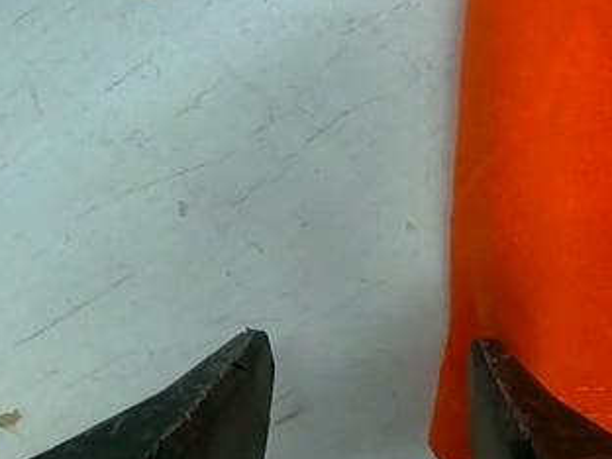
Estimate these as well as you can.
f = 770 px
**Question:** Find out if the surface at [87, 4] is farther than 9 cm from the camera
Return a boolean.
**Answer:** true

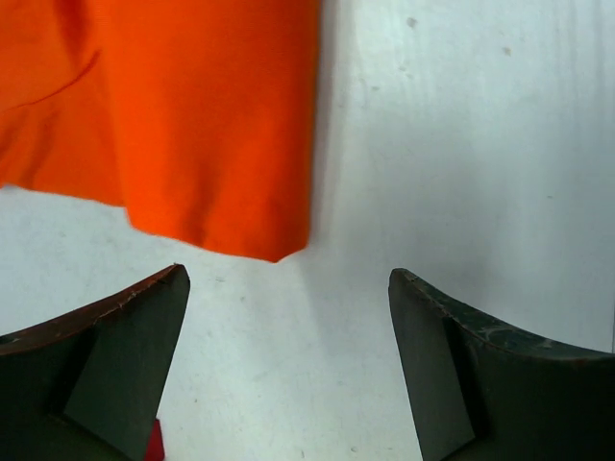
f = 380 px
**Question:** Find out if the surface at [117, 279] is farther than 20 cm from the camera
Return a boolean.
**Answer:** true

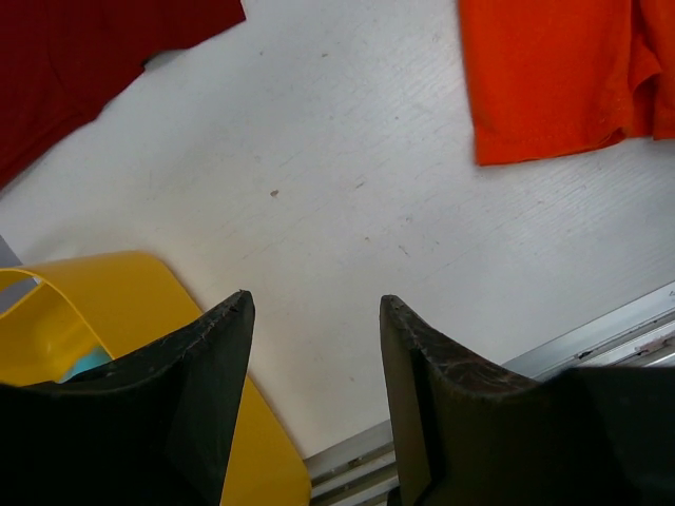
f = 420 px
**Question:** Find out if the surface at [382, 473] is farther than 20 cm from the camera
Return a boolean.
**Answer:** true

